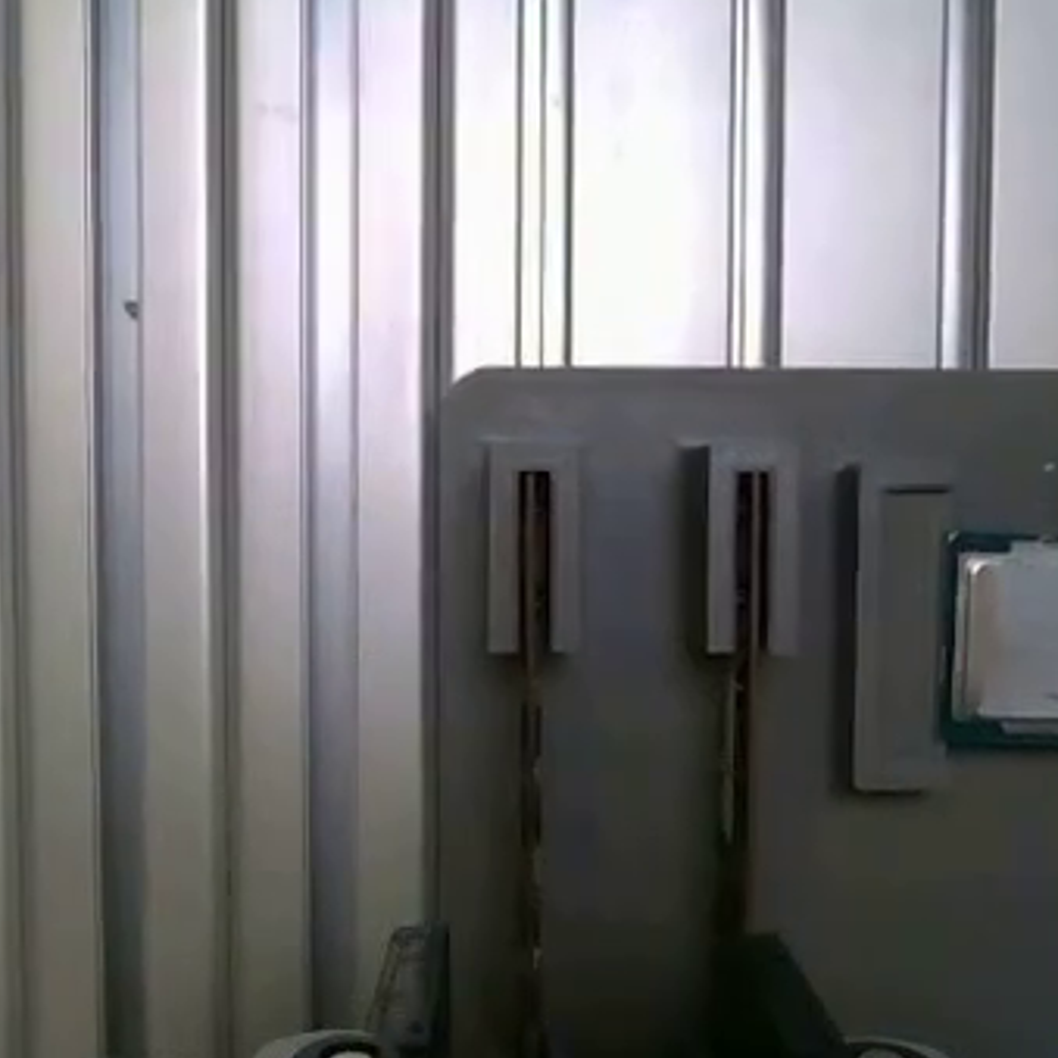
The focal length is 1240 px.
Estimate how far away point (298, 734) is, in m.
0.23
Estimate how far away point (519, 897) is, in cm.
22.5
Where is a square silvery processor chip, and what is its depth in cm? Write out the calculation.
Pixel: (1043, 666)
Edges: (1043, 743), (1047, 540)
Span in the image = √((1047 − 1043)² + (743 − 540)²) = 203 px
True span ≈ 3.6 cm
Depth = focal length × true span ÷ span in the image = 1240 × 3.6 ÷ 203 = 22.0 cm
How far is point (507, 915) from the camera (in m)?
0.23
